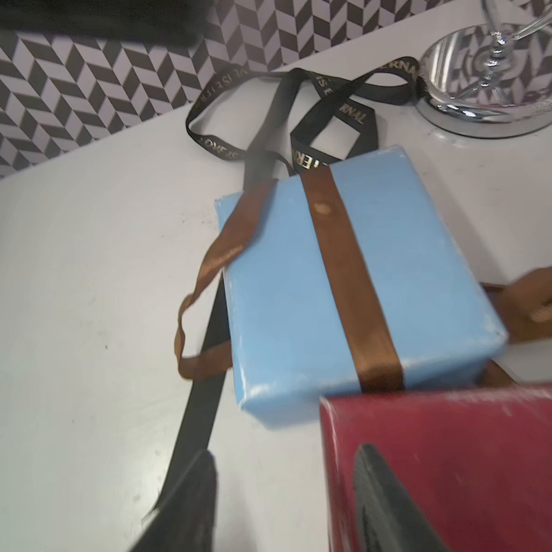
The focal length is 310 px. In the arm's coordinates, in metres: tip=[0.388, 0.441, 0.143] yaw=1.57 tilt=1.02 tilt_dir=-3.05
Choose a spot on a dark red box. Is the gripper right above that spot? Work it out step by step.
Dark red box: pixel (531, 468)
Spot straight below the gripper: (300, 478)
Gap right in the picture: about 0.091 m
Gap up in the picture: about 0.001 m
Picture right, in the arm's axes = (cos(yaw), sin(yaw)) = (cos(1.57), sin(1.57)) = (0.001, 1.000)
Picture up, in the arm's axes = (-sin(yaw), cos(yaw)) = (-1.000, 0.001)
Move = gap right * picture right + gap up * picture up = 0.091 * (0.001, 1.000) + 0.001 * (-1.000, 0.001) = (-0.001, 0.091) m
Goal = tip + move = (0.388, 0.441) + (-0.001, 0.091) = (0.387, 0.532) m
Distance to move = sqrt((-0.001)^2 + 0.091^2) = 0.091 m
Lined up (within 0.02 m)? 0.091 >= 0.02, so no
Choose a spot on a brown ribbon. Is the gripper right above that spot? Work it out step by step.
Brown ribbon: pixel (537, 315)
Spot straight below the gripper: (300, 478)
Gap right in the picture: about 0.167 m
Gap up in the picture: about 0.090 m
Picture right, in the arm's axes = (cos(yaw), sin(yaw)) = (cos(1.57), sin(1.57)) = (0.001, 1.000)
Picture up, in the arm's axes = (-sin(yaw), cos(yaw)) = (-1.000, 0.001)
Move = gap right * picture right + gap up * picture up = 0.167 * (0.001, 1.000) + 0.090 * (-1.000, 0.001) = (-0.090, 0.167) m
Goal = tip + move = (0.388, 0.441) + (-0.090, 0.167) = (0.298, 0.608) m
Distance to move = sqrt((-0.090)^2 + 0.167^2) = 0.190 m
Lined up (within 0.02 m)? 0.190 >= 0.02, so no
